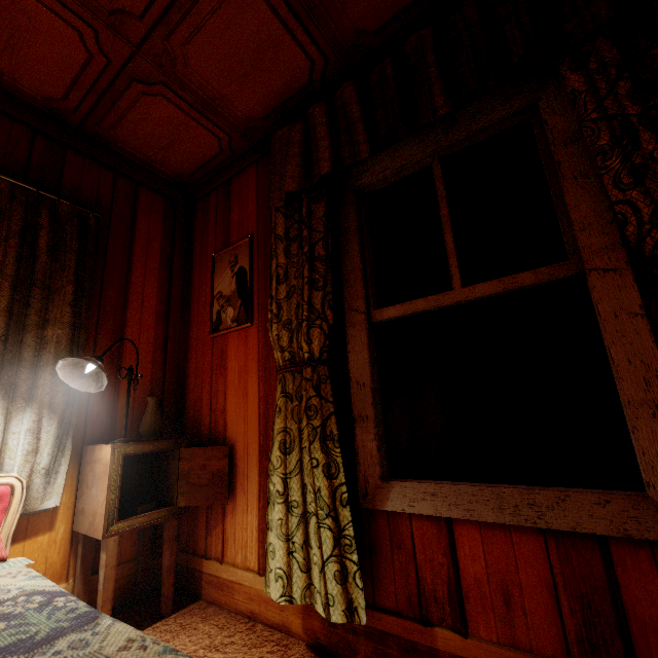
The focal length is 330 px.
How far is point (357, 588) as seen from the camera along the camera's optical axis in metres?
1.26

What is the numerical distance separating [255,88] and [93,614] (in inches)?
98.0

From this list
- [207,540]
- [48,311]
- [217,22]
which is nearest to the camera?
[217,22]

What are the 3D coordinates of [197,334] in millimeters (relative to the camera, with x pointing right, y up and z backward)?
(-964, -42, -2420)

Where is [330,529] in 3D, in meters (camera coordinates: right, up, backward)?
(0.01, -0.82, -1.34)

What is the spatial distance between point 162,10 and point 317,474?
2.30 metres

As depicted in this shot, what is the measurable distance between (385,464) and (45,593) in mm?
1224

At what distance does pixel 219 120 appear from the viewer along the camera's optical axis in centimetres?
219

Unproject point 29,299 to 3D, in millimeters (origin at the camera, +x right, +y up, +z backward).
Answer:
(-1640, 160, -1800)

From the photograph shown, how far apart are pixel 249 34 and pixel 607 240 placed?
1.92 meters

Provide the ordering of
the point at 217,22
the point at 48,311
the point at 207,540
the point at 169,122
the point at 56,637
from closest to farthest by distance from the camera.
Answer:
the point at 56,637, the point at 217,22, the point at 48,311, the point at 207,540, the point at 169,122

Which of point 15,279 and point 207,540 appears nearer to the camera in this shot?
point 15,279

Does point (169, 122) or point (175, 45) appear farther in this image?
point (169, 122)

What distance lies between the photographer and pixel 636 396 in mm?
988

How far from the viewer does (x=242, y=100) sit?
6.75 feet

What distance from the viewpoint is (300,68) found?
1893 mm

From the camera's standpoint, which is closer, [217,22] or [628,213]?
[628,213]

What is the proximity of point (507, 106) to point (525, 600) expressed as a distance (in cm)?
184

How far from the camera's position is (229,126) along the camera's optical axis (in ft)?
7.34

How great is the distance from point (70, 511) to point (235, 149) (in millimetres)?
2517

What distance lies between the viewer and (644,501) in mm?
945

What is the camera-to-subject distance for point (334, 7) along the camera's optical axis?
1621 mm

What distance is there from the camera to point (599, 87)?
1062 mm
